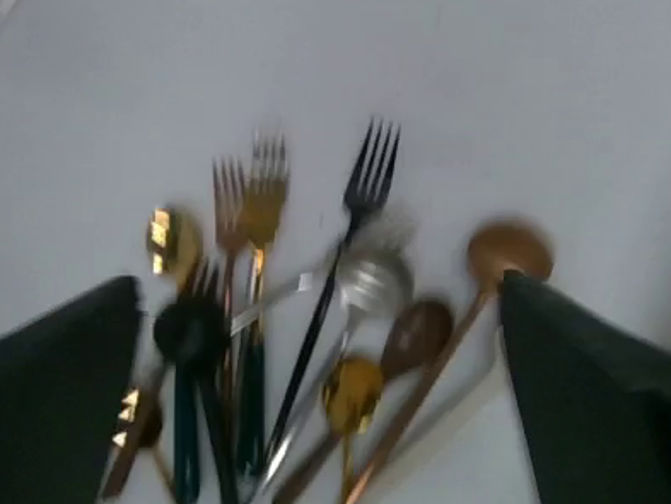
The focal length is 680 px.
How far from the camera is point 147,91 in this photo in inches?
19.01

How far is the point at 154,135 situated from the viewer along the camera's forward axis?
0.47 meters

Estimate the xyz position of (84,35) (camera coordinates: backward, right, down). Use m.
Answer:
(-0.506, -0.193, -0.166)

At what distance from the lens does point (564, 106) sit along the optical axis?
0.41 m

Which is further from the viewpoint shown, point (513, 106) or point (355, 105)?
point (355, 105)

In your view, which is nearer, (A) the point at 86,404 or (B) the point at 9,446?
(B) the point at 9,446

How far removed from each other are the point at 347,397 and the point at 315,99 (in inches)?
7.61

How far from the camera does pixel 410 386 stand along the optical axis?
403 mm

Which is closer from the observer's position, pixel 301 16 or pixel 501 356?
pixel 501 356

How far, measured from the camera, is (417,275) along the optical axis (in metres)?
0.41

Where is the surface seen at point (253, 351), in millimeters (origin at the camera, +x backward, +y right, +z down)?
(-421, -50, 60)

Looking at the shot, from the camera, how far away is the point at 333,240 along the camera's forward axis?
1.408 ft

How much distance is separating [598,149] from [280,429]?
0.25 metres

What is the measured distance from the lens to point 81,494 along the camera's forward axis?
11.8 cm

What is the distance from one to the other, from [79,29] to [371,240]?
0.944 ft

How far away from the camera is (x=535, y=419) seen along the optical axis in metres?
0.12

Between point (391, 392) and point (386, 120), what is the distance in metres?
0.17

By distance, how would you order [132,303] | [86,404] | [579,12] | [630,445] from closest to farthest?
1. [630,445]
2. [86,404]
3. [132,303]
4. [579,12]

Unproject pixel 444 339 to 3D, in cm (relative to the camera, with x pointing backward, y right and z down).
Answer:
(-39.5, 6.3, 5.0)

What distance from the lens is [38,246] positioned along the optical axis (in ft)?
1.59

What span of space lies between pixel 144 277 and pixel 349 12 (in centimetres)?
22.8

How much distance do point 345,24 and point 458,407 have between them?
0.26 m

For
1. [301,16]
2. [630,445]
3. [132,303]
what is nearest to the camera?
[630,445]
